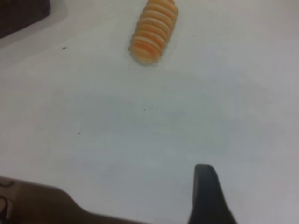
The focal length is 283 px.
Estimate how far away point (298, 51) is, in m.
0.54
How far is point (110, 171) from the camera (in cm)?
42.6
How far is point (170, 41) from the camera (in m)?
0.54
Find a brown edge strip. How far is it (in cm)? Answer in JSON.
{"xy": [32, 205], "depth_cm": 40.4}
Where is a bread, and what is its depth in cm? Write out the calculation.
Pixel: (154, 30)
Edge pixels: (137, 23), (170, 37)
Apparent span = √((170 - 137)² + (37 - 23)²) = 36 px
Real span ≈ 6.3 cm
Depth = focal length · real span / apparent span = 283 · 6.3 / 36 = 49.5 cm
